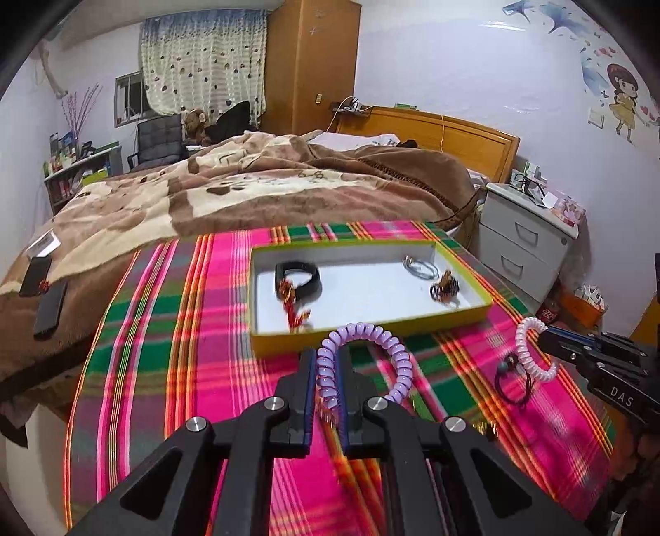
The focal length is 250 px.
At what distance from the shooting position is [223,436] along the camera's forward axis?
2.46 inches

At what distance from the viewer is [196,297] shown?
28.1cm

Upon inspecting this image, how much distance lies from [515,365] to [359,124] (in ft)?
6.616

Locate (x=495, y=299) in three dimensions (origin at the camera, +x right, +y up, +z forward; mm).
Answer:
(254, -18, 322)

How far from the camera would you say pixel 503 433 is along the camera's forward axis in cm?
16.4

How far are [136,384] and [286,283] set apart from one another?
0.630 feet

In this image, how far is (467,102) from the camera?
1.002m

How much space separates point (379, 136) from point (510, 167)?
896 millimetres

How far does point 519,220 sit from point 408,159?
0.508 metres

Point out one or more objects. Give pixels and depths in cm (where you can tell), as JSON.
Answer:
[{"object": "yellow box", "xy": [433, 321], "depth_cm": 25.2}, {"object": "bead", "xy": [511, 379], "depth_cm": 21.3}, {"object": "silver bracelet", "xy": [421, 268]}, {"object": "black band", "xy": [298, 276]}, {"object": "lilac spiral hair tie", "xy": [371, 334]}]

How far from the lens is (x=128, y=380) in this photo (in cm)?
17.7

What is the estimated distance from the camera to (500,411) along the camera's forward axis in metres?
0.184

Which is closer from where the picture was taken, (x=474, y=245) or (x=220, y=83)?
(x=474, y=245)

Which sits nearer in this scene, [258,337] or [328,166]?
[258,337]

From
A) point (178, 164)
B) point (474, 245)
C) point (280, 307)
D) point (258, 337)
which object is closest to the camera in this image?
point (258, 337)

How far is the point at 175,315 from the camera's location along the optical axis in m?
0.254

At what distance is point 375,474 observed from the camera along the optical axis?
0.147 metres

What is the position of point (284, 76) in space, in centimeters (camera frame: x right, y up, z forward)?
(-35.2, 176.4, 154.0)
